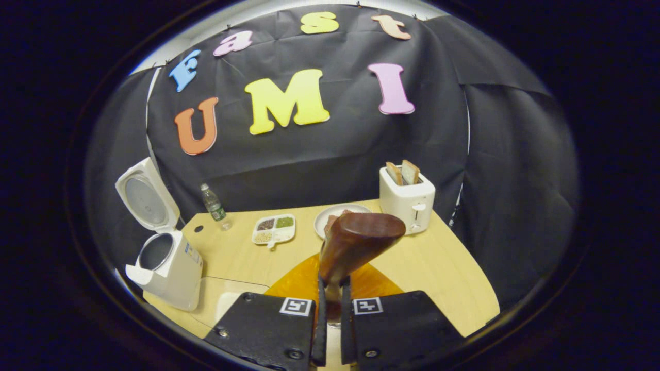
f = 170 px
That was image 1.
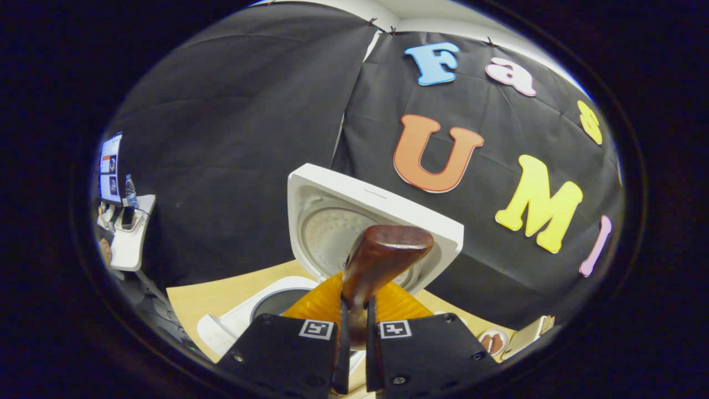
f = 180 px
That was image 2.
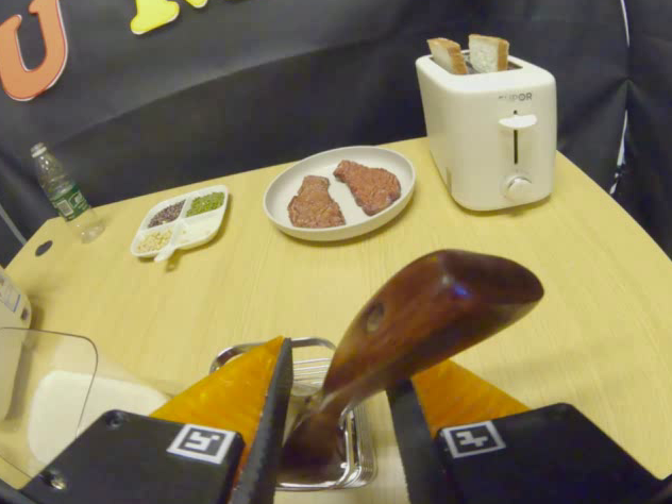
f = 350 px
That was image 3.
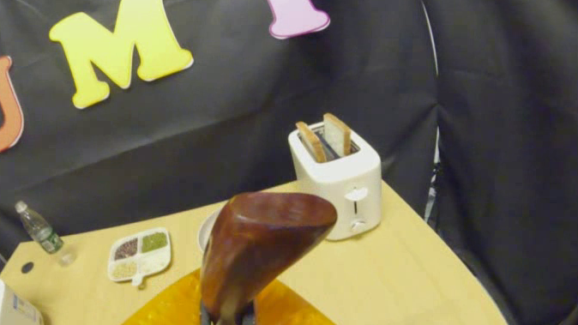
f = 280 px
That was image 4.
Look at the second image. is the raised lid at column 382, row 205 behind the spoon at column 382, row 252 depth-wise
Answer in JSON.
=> {"answer": true}
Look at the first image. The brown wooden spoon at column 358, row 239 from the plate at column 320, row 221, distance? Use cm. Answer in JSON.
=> {"answer_cm": 51.3}
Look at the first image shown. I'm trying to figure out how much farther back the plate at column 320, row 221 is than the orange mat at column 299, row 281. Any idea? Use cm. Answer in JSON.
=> {"answer_cm": 47.1}
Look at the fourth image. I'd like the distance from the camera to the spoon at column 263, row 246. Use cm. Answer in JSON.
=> {"answer_cm": 7.0}
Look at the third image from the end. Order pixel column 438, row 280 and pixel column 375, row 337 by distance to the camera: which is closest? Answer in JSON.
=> {"answer": "pixel column 375, row 337"}
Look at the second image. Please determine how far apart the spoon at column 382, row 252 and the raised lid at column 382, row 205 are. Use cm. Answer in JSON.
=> {"answer_cm": 10.9}
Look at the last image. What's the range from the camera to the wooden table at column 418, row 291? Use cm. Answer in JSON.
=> {"answer_cm": 36.1}
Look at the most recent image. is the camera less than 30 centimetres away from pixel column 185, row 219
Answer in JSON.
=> {"answer": false}
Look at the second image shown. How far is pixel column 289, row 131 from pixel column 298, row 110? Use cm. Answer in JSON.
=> {"answer_cm": 10.9}
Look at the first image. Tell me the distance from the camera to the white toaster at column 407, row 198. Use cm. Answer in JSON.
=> {"answer_cm": 38.7}
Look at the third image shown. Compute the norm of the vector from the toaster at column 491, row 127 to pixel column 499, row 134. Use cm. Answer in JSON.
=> {"answer_cm": 1.2}
